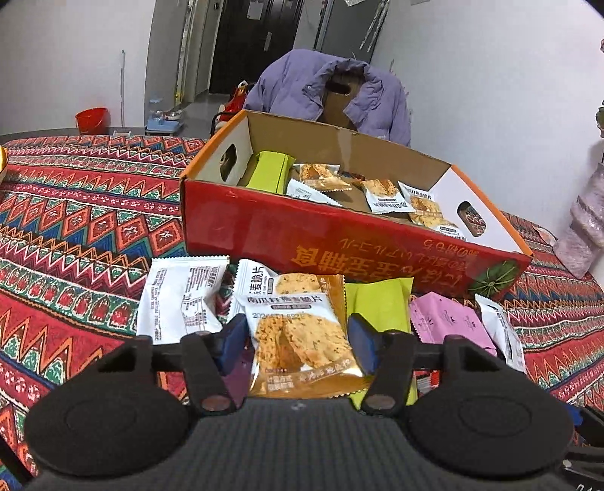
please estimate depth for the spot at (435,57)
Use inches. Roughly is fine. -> 47
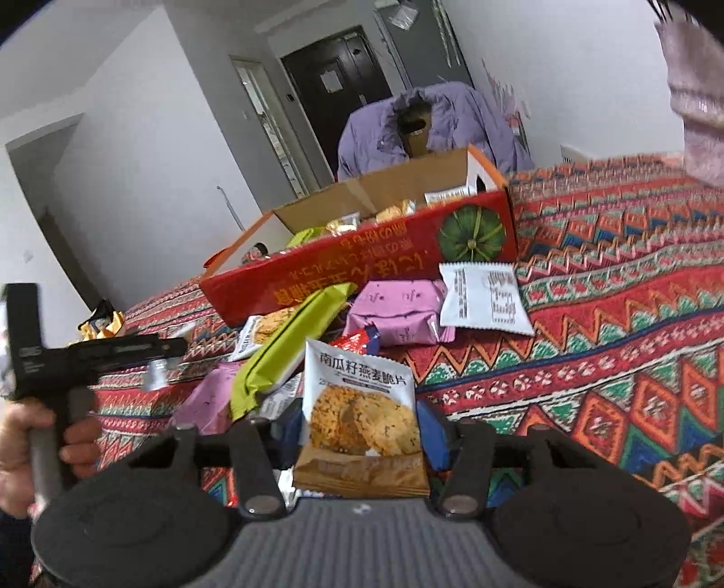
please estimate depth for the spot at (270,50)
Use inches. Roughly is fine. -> 128
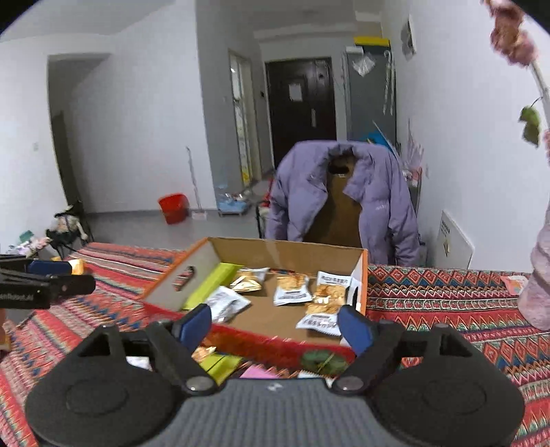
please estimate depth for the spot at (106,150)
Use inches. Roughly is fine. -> 112
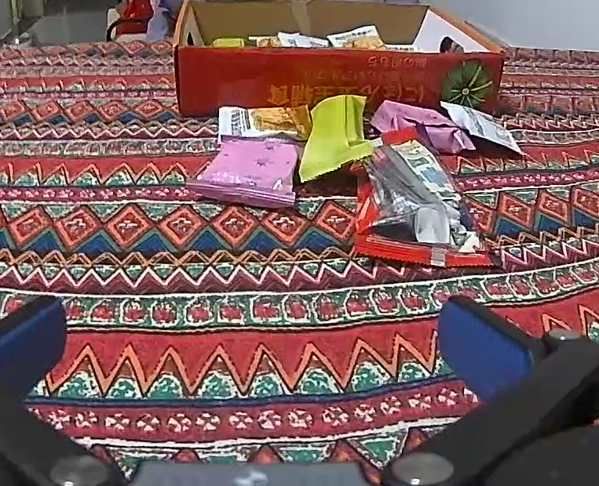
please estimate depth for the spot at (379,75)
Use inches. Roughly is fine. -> 21
